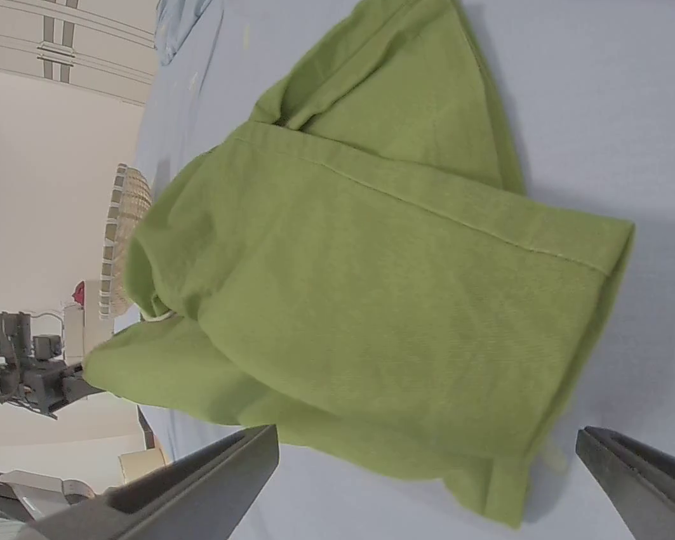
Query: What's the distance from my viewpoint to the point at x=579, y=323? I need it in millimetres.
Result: 74
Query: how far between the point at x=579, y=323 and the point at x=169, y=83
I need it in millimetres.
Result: 981
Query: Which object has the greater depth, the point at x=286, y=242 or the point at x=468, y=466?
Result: point at x=286, y=242
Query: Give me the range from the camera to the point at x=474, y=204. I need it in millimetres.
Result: 100
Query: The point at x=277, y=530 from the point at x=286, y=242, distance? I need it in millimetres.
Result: 204
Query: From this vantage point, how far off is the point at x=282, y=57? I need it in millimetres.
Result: 252
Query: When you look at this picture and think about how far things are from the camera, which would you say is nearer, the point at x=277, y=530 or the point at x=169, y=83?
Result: point at x=277, y=530
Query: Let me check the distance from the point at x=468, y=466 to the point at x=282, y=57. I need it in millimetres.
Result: 305
